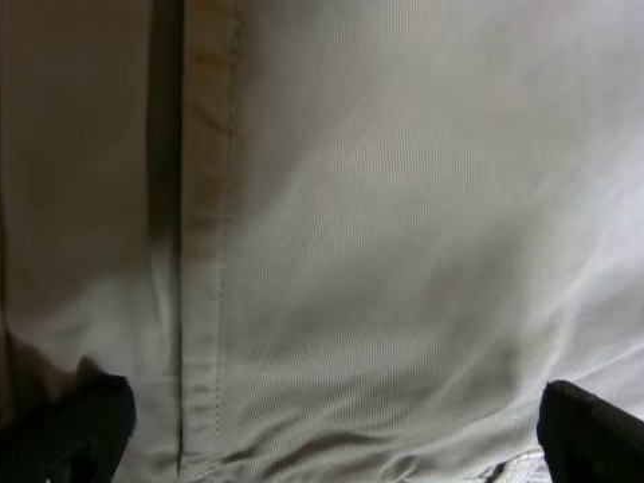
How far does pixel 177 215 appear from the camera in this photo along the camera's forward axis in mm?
82

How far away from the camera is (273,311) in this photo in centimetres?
9.5

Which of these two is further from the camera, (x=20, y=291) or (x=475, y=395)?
(x=475, y=395)

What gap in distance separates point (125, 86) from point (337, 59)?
3.5 cm

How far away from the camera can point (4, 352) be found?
0.085 metres

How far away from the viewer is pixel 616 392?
0.140m

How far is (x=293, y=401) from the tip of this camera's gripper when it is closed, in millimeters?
16

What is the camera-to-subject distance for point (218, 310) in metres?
0.091

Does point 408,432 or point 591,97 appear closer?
point 591,97

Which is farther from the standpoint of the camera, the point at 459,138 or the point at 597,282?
the point at 597,282

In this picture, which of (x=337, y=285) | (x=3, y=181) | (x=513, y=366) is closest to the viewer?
(x=3, y=181)

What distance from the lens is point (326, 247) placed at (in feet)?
0.301

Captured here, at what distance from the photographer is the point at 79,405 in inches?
3.09

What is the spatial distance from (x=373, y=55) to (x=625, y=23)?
2.15 inches

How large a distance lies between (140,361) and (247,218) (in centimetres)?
3.9

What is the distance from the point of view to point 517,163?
0.308ft

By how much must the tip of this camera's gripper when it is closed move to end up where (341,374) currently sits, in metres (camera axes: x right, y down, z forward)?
(0.003, -0.001, 0.013)

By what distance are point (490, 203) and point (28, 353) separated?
0.100 m

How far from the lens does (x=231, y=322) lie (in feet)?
0.307

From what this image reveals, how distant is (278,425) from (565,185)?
0.298 ft

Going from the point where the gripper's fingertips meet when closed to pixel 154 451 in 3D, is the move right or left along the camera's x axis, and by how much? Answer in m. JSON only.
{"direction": "left", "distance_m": 0.042}

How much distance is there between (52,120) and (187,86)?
0.071 ft

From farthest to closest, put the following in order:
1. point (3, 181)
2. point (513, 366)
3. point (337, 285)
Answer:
1. point (513, 366)
2. point (337, 285)
3. point (3, 181)

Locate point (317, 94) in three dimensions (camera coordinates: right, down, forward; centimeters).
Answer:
(-0.1, -2.6, 7.8)

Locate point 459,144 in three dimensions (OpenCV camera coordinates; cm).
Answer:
(2.8, -2.0, 8.9)

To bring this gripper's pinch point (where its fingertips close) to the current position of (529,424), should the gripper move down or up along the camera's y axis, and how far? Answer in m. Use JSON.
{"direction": "down", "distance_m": 0.024}

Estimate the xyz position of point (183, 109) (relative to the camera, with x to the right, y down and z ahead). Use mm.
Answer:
(-23, -22, 74)
